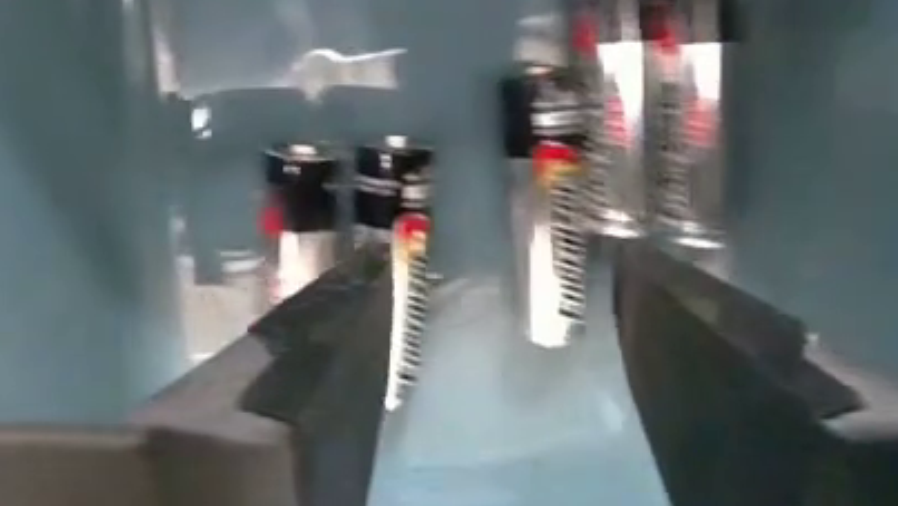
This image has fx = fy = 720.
Looking from the camera, where would a wedge on the silvery battery at [544, 121] stop it from drifting sideways into the silver-and-black battery at [301, 168], left or right?
Options: left | right
Answer: left
Rotate the picture 270 degrees clockwise. Does the silver-and-black battery at [301, 168] end up below or above the silvery battery at [544, 121]?
Options: below | above
Answer: below
